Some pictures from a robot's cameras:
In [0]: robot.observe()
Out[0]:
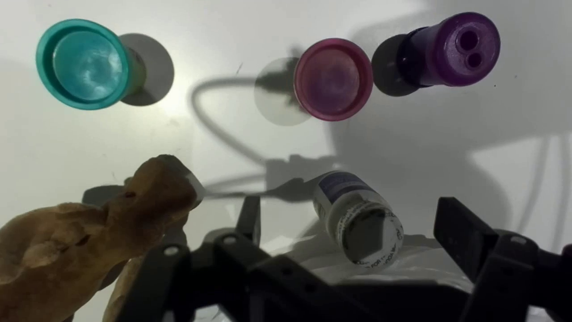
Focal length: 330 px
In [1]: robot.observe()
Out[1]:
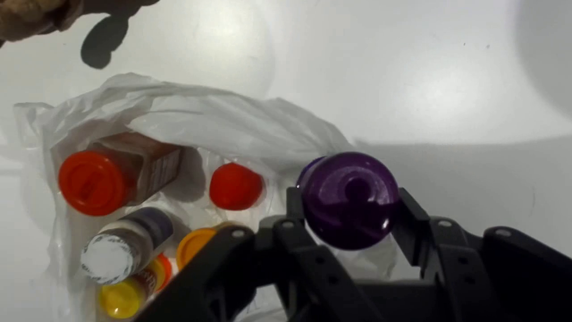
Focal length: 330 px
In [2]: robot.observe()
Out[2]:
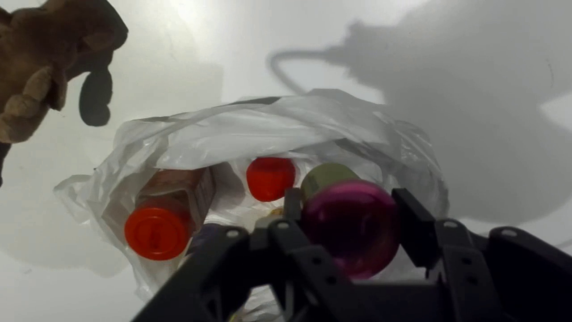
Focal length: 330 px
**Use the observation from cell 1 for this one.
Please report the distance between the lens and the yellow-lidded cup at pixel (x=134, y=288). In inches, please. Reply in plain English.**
11.2 inches or so.

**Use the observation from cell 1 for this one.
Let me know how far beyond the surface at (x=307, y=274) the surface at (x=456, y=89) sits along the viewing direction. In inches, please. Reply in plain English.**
Around 7.6 inches deeper.

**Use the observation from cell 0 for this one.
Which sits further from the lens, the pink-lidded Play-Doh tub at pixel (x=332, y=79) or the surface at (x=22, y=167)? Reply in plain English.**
That would be the surface at (x=22, y=167).

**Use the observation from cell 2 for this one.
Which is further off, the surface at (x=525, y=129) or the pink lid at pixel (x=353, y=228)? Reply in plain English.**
The surface at (x=525, y=129) is further away.

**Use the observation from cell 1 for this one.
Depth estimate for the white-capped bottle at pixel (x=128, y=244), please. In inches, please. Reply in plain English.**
I'd estimate 9.7 inches.

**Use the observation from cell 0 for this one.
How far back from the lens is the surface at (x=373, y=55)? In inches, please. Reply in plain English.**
It's 10.2 inches away.

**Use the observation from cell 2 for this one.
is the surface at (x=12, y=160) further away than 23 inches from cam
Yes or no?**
No

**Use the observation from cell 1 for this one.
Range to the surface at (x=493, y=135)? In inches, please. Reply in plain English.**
It's 11.5 inches away.

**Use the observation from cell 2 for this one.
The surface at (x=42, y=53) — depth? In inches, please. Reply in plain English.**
Roughly 9.1 inches from the viewpoint.

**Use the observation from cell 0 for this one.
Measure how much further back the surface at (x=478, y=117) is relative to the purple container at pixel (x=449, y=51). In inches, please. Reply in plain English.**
It's 2.9 inches deeper.

